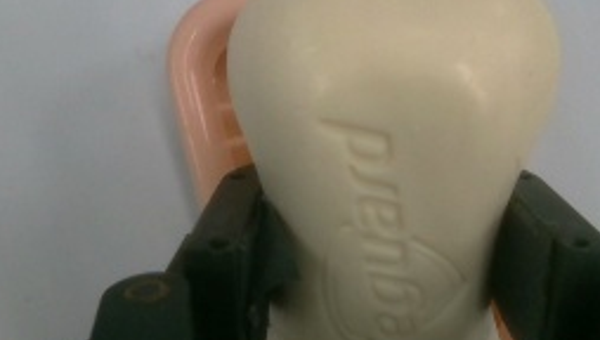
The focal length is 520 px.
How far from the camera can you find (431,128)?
7.6 cm

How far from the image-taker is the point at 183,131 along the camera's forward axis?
15.1 cm

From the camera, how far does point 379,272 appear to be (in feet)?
0.271

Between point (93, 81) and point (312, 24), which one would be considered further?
point (93, 81)

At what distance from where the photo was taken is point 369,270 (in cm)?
8.3

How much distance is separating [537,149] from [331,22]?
124 mm

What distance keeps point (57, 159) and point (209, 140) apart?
0.151ft

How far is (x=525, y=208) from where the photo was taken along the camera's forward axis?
8.3 centimetres

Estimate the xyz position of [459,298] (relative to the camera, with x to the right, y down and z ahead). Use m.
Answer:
(0.027, 0.021, 0.084)

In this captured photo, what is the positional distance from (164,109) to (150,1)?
3.3 cm

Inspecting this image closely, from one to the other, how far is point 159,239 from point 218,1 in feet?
0.242

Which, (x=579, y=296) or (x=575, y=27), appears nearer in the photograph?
(x=579, y=296)

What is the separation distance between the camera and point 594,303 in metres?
0.072

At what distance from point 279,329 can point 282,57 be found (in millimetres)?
48

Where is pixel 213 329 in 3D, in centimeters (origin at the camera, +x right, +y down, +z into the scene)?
(-1.2, 2.3, 7.5)

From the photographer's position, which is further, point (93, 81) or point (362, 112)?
point (93, 81)

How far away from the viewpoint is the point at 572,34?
0.562ft

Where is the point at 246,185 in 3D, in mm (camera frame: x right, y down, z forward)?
(-10, 3, 95)

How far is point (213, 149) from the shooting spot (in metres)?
0.151

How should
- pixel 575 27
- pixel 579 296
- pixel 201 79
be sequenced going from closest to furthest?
pixel 579 296
pixel 201 79
pixel 575 27

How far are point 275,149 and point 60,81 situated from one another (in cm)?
10.0

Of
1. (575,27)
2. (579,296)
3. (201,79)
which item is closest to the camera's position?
(579,296)

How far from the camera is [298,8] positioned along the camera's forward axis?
0.258 feet
